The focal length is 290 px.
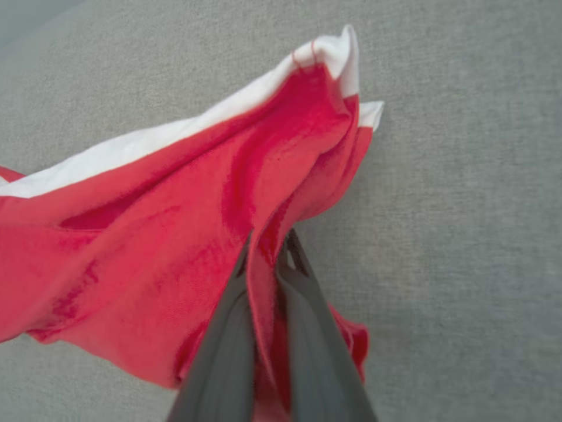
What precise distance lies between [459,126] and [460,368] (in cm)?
10.7

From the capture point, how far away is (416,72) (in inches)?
5.83

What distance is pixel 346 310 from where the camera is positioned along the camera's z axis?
0.459ft

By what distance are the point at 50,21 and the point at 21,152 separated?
143 millimetres

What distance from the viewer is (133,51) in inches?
8.24

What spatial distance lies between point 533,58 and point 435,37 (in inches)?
1.74

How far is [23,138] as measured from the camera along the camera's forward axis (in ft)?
0.751

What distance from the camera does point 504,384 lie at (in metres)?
0.121

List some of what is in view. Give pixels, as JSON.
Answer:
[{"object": "shorts", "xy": [131, 234]}]

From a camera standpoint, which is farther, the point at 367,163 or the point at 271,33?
the point at 271,33

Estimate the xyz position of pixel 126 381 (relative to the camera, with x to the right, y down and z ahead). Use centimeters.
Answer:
(-9.4, 10.4, 16.7)

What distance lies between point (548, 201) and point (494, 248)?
0.030 metres

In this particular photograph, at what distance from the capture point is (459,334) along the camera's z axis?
0.127m

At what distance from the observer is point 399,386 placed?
0.130m

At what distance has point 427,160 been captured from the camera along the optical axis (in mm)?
140

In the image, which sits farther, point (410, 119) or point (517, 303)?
point (410, 119)

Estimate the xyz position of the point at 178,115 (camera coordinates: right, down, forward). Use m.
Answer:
(-0.067, -0.062, 0.183)

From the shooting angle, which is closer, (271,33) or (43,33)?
(271,33)
